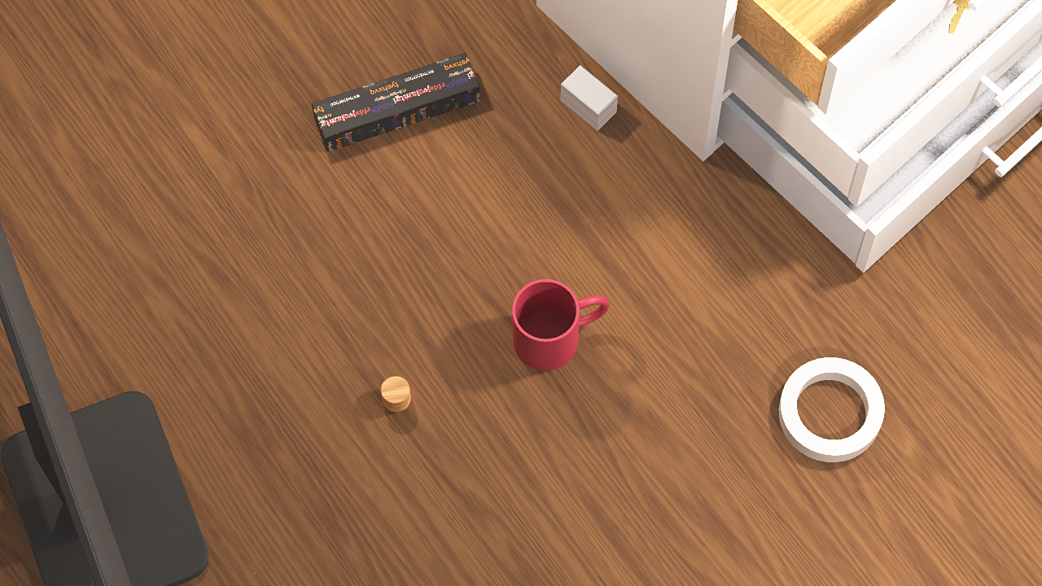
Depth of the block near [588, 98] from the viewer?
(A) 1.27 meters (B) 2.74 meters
B

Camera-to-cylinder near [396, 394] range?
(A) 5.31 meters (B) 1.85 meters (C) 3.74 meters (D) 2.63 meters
D

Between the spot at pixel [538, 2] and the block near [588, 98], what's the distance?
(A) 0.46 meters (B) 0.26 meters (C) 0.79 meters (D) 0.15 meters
D

